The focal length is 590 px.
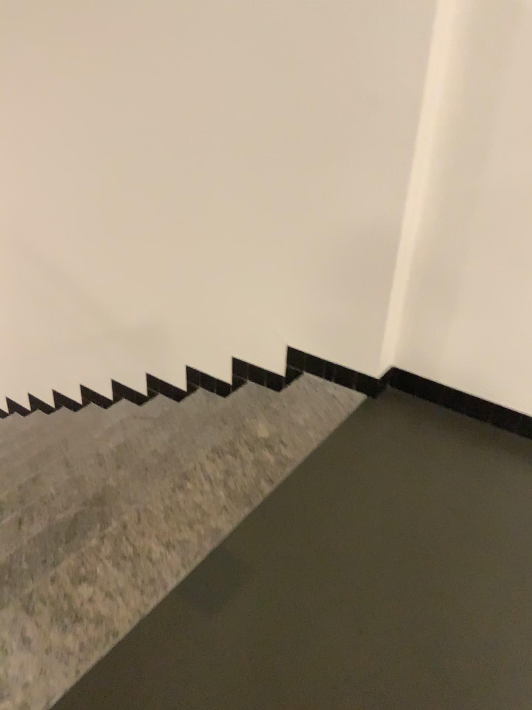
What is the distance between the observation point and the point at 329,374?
2531 millimetres

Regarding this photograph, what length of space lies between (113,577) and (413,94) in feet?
5.62

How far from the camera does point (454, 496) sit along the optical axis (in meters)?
1.92

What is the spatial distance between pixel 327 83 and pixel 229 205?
0.66 metres

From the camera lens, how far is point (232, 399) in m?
2.53

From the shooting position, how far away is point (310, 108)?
6.86 feet

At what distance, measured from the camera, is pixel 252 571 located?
164 centimetres

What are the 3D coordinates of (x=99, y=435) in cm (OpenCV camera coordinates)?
(-81, 43, 292)

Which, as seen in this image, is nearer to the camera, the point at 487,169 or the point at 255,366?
the point at 487,169

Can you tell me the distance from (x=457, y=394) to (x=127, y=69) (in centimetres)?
192

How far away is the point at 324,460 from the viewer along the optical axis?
6.74ft

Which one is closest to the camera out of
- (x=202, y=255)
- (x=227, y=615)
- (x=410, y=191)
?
(x=227, y=615)

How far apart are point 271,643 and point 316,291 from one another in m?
1.35

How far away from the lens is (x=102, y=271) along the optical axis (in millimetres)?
3145

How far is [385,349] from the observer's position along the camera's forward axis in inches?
93.7

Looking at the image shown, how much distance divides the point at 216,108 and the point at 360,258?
0.83 m

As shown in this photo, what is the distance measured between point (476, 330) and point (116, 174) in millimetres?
1773

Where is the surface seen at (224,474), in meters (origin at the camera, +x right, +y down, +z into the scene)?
(-0.14, 0.42, 1.98)

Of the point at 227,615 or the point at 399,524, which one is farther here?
the point at 399,524

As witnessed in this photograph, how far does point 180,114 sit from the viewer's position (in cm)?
244

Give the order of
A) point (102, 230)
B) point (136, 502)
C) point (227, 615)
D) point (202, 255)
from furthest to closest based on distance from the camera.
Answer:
point (102, 230), point (202, 255), point (136, 502), point (227, 615)

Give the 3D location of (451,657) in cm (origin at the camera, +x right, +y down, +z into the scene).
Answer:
(45, 75, 143)
